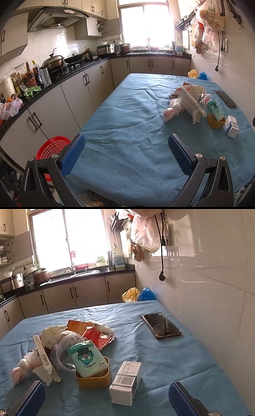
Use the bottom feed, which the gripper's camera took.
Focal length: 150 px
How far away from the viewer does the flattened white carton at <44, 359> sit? About 9.6 inches.
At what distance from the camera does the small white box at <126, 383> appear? I'd say 8.3 inches.
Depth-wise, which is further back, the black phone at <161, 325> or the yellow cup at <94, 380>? The more distant is the black phone.
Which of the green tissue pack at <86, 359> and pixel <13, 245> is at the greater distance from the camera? Pixel <13, 245> is further away.
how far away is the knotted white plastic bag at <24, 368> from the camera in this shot Estimated at 9.7 inches.
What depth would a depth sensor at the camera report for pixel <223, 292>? Pixel <223, 292> sits about 15.8 inches away.
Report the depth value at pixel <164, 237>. Looks like 27.7 inches.
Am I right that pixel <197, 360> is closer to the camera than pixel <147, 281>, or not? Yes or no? Yes
